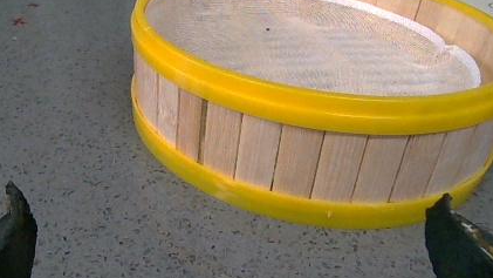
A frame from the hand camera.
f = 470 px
Must the jaws be moved left so they line up with the yellow-rimmed wooden steamer basket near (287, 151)?
Nope.
Tell me whether the jaws would still fall short of the yellow-rimmed wooden steamer basket once pushed 100 millimeters along their axis.
Nope.
